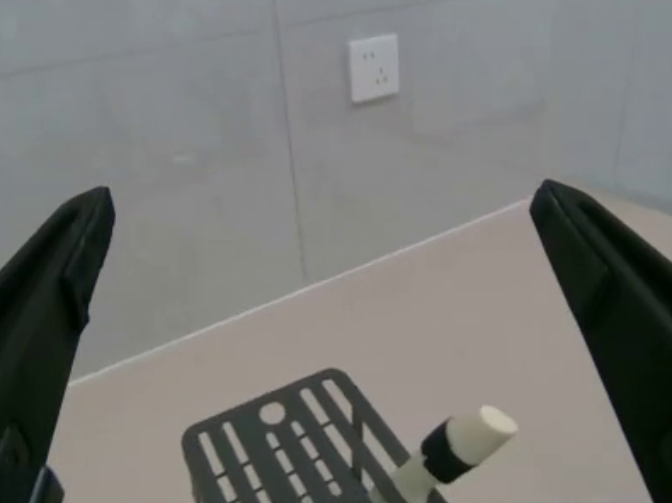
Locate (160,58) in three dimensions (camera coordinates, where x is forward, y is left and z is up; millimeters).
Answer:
(623, 203, 223)

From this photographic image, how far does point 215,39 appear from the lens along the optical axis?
0.653m

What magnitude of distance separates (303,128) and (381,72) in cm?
14.7

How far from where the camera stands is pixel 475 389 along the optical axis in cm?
67.6

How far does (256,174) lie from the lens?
0.751 meters

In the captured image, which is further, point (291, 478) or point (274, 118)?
point (274, 118)

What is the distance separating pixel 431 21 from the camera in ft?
2.680

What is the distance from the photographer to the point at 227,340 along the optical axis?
0.781 metres

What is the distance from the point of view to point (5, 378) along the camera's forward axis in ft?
0.244

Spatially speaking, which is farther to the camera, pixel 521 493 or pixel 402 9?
pixel 402 9

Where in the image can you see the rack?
[281,444]

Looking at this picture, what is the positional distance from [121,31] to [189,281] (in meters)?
0.326

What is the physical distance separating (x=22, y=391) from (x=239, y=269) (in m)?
0.717

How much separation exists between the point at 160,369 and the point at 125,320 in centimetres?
8.2

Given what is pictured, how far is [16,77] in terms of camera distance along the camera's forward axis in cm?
54.1

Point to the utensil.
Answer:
(473,437)

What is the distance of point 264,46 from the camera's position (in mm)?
694

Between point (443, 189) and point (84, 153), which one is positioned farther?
point (443, 189)

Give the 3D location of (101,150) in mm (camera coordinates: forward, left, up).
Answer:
(616, 270, 116)
